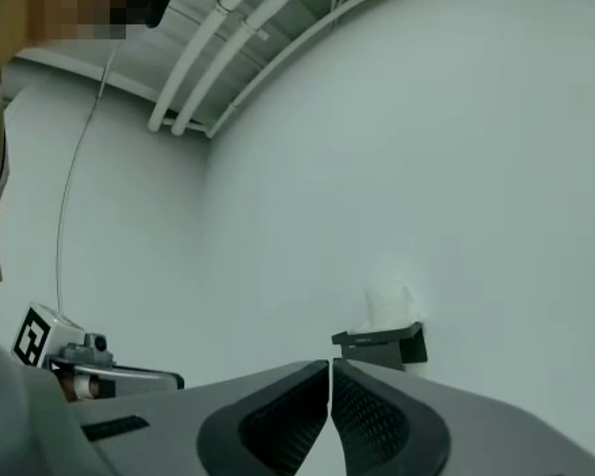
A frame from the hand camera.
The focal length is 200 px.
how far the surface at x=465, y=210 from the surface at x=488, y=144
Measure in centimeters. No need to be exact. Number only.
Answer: 17
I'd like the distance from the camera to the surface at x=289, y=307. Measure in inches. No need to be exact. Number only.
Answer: 25
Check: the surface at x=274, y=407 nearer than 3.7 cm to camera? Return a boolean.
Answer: False
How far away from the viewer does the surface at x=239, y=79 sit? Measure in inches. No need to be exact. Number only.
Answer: 52
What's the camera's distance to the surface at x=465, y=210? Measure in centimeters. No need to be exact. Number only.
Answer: 34
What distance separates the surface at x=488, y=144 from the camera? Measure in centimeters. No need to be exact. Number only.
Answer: 32
